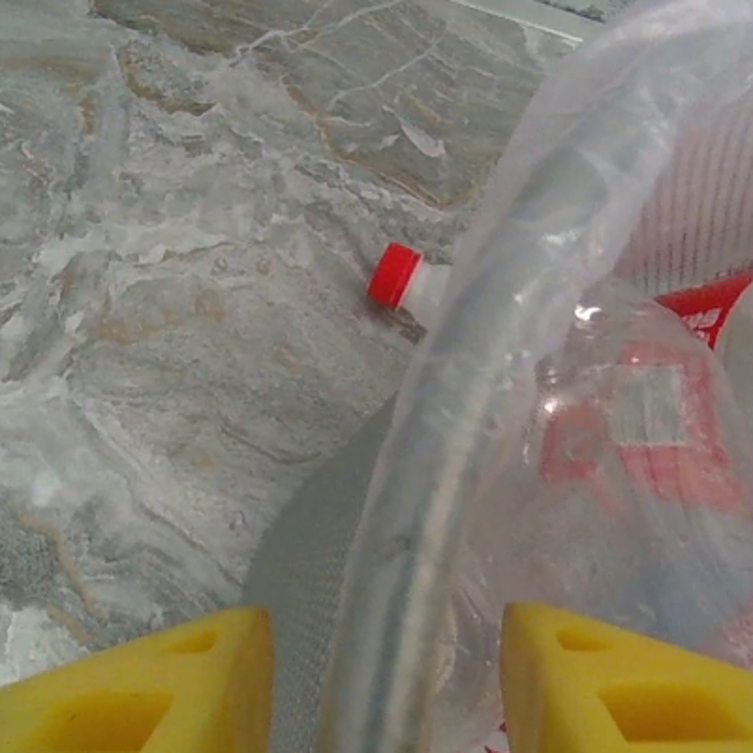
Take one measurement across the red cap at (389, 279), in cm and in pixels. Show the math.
Actual size ≈ 3.0 cm
Edges: (379, 301), (406, 248)
Apparent size = √((406 − 379)² + (301 − 248)²) = 59 px
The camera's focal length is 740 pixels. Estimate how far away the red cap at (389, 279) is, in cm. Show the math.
Depth = focal length × actual size ÷ apparent size = 740 × 3.0 ÷ 59 = 37.6 cm
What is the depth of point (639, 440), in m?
0.20
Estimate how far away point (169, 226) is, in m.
0.36
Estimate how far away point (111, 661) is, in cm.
7.4
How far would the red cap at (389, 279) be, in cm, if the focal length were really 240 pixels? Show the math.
Depth = focal length × actual size ÷ apparent size = 240 × 3.0 ÷ 59 = 12.2 cm
